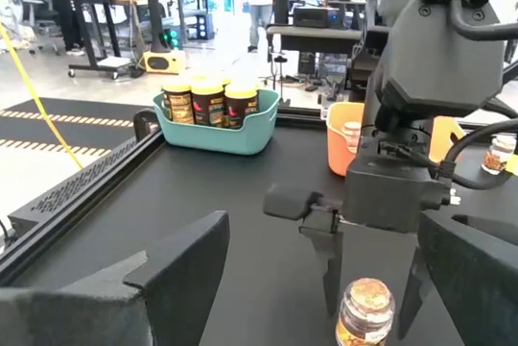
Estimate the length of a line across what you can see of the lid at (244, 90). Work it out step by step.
True size ≈ 4.9 cm
Endpoints: (225, 90), (256, 90)
Apparent size = 256 - 225 = 31 px
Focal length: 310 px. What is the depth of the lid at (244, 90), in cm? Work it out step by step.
Distance from the camera = focal length × true size / apparent size = 310 × 4.9 / 31 = 49.0 cm
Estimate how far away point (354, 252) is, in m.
0.356
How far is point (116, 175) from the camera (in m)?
0.444
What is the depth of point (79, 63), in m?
3.966
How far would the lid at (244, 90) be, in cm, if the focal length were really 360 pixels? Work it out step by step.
Distance from the camera = focal length × true size / apparent size = 360 × 4.9 / 31 = 56.9 cm
